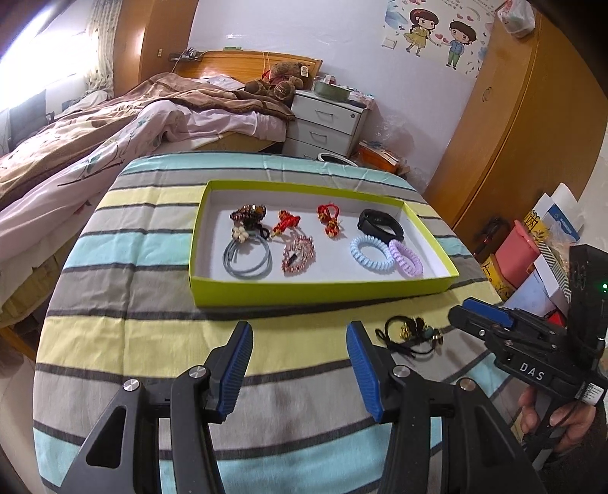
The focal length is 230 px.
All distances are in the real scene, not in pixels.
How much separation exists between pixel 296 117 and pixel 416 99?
0.859 meters

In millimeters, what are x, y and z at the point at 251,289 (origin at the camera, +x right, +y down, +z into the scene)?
(-35, 17, 162)

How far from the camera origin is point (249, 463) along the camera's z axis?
10.2 cm

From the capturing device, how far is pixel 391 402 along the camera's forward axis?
0.065 metres

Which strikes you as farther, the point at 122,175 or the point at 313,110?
the point at 313,110

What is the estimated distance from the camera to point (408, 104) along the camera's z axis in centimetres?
119.3

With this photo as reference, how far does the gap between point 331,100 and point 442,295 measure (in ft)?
3.980

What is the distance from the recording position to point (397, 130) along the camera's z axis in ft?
4.392

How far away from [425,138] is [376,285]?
1.649 metres

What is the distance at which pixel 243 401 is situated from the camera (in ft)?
0.430

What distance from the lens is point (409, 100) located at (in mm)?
1176

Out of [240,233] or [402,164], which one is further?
[402,164]

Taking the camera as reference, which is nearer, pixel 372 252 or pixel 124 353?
pixel 124 353

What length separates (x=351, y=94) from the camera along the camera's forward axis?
106.9 cm

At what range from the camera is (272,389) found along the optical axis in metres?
0.142

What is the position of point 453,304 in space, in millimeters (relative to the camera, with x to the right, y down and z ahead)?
(189, 47, 243)

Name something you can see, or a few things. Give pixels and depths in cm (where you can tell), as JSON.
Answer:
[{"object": "black wristband", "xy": [380, 224]}, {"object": "striped cloth", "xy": [113, 266], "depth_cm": 16.2}, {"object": "green-rimmed white tray", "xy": [323, 293], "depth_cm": 18.5}, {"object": "white nightstand", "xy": [323, 121], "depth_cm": 110.6}, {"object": "bed", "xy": [113, 125]}, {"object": "pink beaded clip", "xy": [298, 253], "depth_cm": 23.1}]

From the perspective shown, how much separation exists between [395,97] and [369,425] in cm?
175.8
